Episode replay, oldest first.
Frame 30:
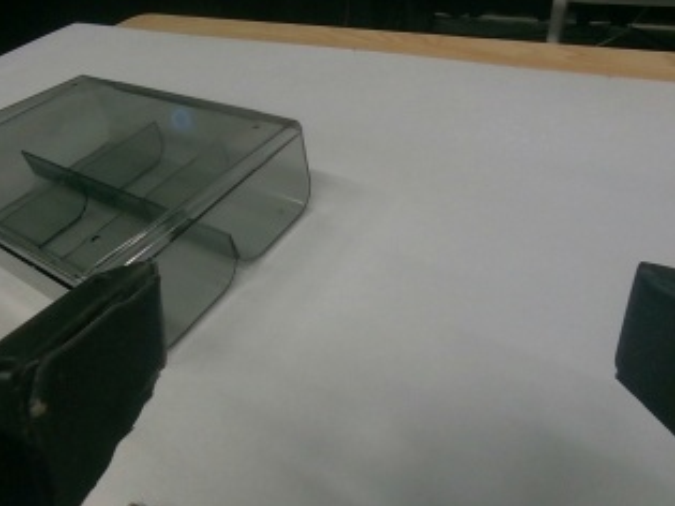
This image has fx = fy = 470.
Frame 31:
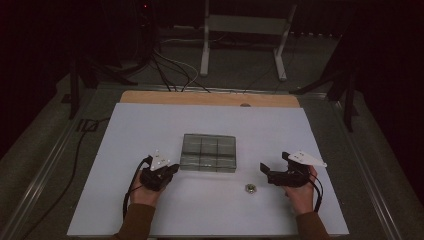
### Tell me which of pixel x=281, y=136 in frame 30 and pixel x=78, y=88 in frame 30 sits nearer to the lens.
pixel x=281, y=136 in frame 30

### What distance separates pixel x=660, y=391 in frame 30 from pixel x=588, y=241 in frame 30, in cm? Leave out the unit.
15.3

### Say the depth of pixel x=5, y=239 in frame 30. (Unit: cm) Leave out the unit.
18.9

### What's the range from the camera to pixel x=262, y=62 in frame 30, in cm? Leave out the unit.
40.9

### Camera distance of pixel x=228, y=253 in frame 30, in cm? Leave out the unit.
20.7

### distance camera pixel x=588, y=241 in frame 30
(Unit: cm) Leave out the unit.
21.4

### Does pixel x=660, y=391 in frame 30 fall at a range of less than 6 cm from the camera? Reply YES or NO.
NO

